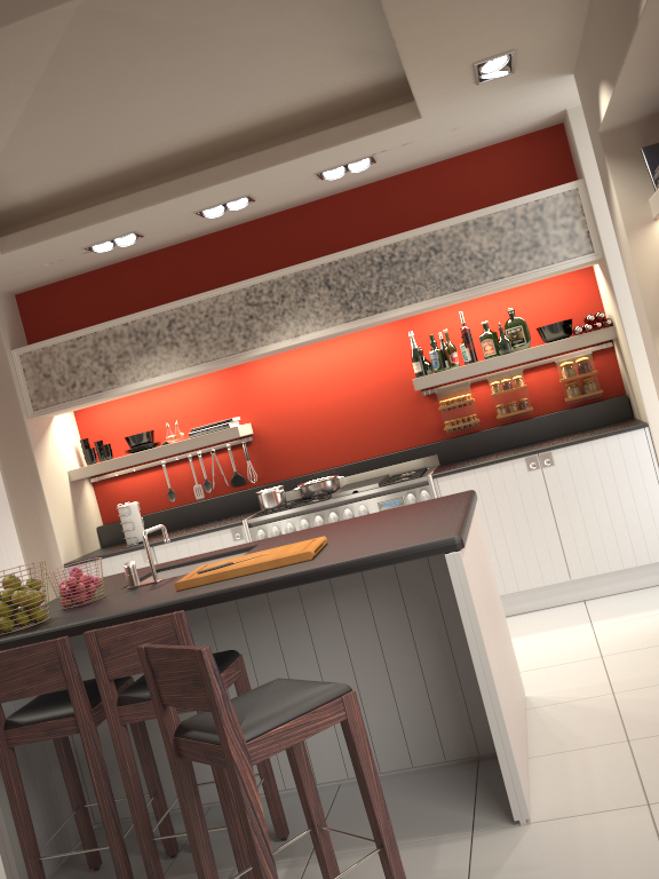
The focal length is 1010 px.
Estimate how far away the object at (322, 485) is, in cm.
724.4
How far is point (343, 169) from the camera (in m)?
6.189
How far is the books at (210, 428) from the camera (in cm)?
750.0
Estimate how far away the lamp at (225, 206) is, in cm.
642.3
